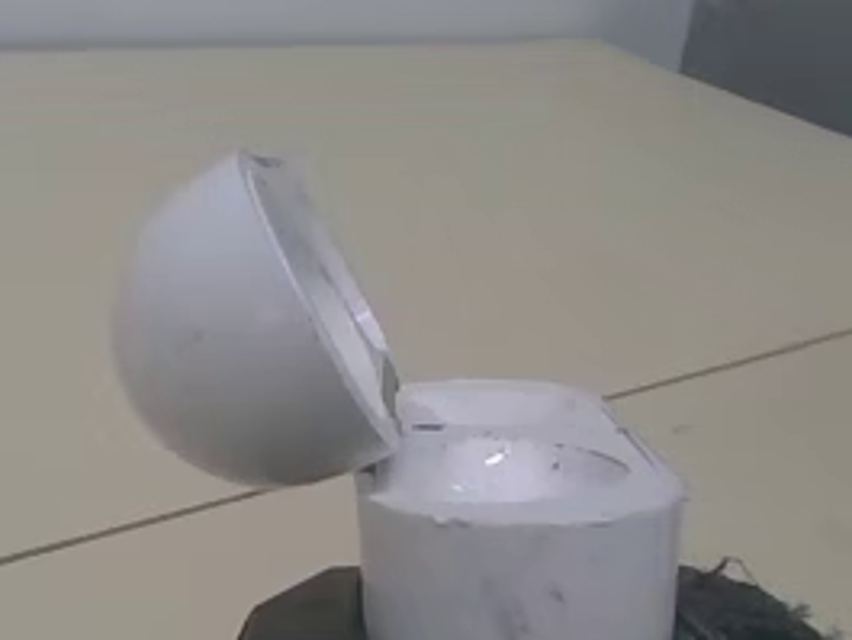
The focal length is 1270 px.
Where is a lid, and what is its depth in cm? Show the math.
Position in the image: (255, 371)
Edges: (169, 202), (316, 481)
Size in the image = √((316 - 169)² + (481 - 202)²) = 315 px
Actual size ≈ 1.9 cm
Distance = focal length · actual size / size in the image = 1270 · 1.9 / 315 = 7.7 cm
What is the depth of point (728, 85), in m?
0.908
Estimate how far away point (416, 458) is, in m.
0.077
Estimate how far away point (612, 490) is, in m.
0.076
